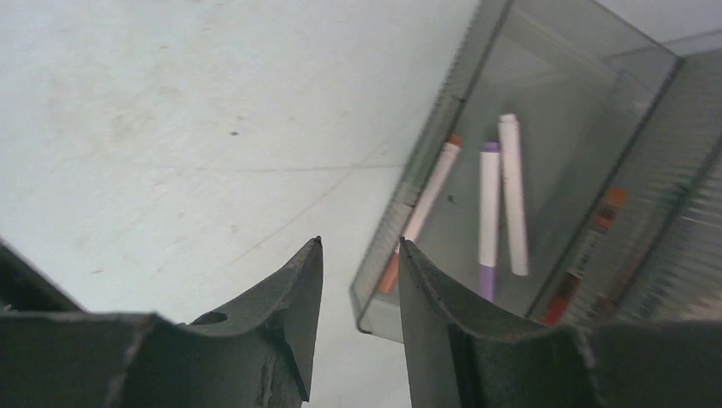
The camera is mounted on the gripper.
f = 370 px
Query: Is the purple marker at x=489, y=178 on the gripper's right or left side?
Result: right
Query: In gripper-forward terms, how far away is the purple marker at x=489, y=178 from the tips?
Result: roughly 9.8 centimetres
